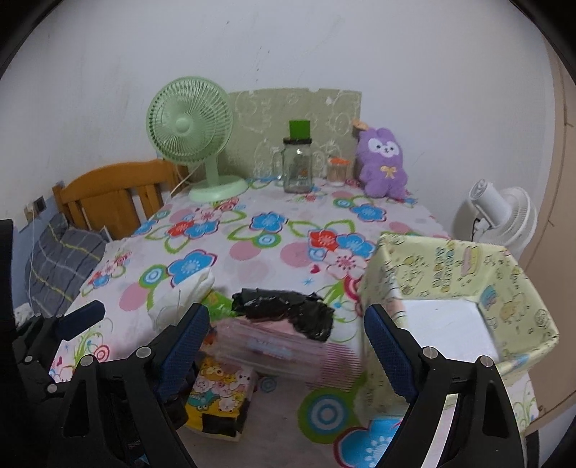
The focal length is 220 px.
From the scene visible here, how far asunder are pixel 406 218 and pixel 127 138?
3.074 ft

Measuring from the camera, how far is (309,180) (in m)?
0.54

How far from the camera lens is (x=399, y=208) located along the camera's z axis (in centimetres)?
48.2

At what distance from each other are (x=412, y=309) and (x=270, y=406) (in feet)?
0.62

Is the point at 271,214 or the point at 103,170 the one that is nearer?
the point at 271,214

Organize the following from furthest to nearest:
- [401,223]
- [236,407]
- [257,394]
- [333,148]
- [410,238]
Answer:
[333,148]
[401,223]
[410,238]
[257,394]
[236,407]

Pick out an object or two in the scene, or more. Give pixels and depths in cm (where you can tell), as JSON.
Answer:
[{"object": "white fan", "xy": [500, 216]}, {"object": "crumpled black bag", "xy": [284, 313], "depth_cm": 21.0}, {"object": "yellow-green patterned box", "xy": [450, 259], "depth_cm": 19.9}]

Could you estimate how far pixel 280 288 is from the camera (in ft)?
0.95

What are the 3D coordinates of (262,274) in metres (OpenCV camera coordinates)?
(-0.034, 0.039, 0.312)

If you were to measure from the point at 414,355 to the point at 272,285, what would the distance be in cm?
23.6

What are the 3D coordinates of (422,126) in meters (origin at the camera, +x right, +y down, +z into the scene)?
(0.426, -0.377, 0.523)

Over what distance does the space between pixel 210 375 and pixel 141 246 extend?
1.090ft

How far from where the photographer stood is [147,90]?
19.68 inches

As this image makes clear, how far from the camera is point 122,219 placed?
2.514ft

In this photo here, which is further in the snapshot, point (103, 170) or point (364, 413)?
point (103, 170)

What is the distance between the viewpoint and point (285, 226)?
420 millimetres

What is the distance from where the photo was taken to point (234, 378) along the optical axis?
6.55 inches

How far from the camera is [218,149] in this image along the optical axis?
45.9 centimetres
